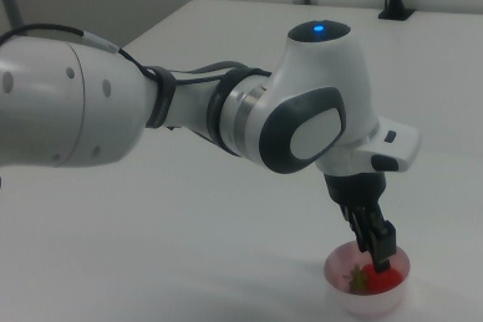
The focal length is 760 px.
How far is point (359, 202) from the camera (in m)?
0.93
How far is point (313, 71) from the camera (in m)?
0.80
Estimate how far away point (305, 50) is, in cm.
80.0
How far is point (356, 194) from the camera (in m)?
0.92
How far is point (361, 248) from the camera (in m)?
1.04
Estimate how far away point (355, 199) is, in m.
0.92
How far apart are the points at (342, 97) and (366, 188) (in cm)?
13.8
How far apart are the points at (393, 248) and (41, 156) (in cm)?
48.3
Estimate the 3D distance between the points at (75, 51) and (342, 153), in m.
0.35
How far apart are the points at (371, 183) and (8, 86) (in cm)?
46.8
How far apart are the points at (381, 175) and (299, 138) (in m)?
0.18
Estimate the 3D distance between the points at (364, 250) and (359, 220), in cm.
10.3
